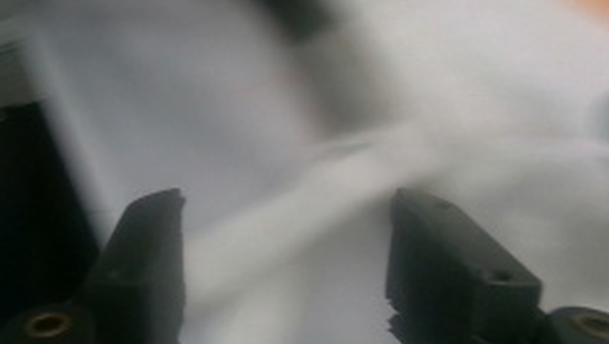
Operator: Is the distance from the camera to point (253, 325) greater than the distance to point (87, 87)?
(A) Yes
(B) No
Robot: B
Operator: Depth-wise, the pale strap at (290, 233) or point (518, 48): which comes first?
(A) point (518, 48)
(B) the pale strap at (290, 233)
Robot: B
Operator: Is point (224, 124) more distant from the camera than 0.2 metres?
(A) Yes
(B) No
Robot: A
Operator: Give the depth of point (578, 38) relative to the camera.
(A) 0.608 metres
(B) 0.278 metres
Robot: B
Operator: Range to point (288, 107)?
(A) 0.119 metres
(B) 0.265 metres
(C) 0.178 metres
Robot: B
